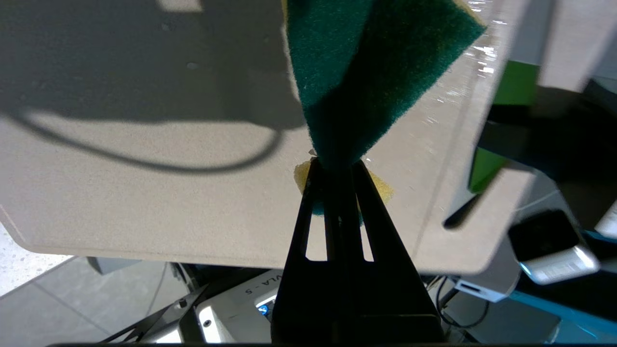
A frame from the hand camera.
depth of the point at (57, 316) Looks like 1.27 m.
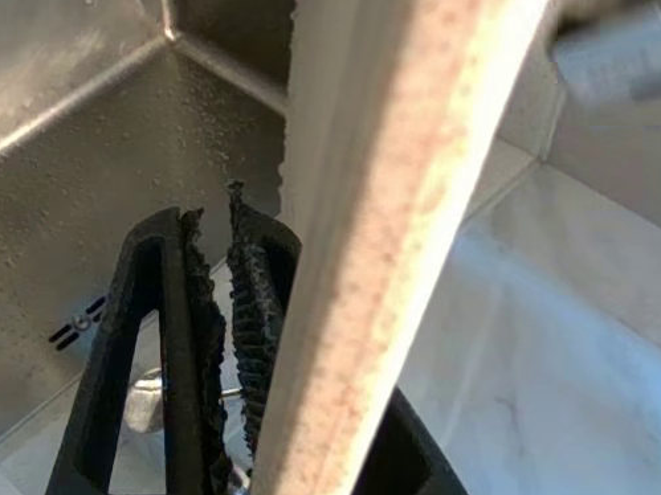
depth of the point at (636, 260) Looks like 0.82 m.
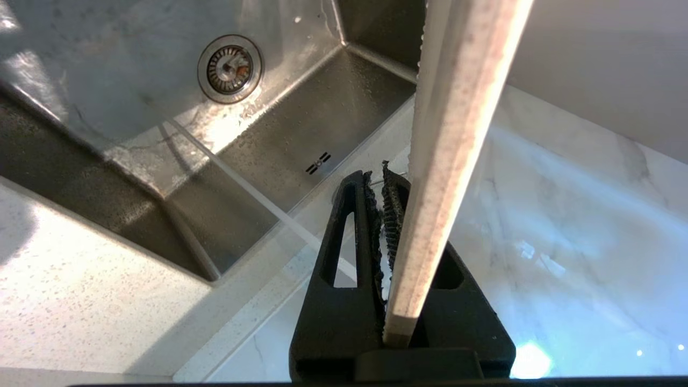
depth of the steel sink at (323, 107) Looks like 0.66 m.
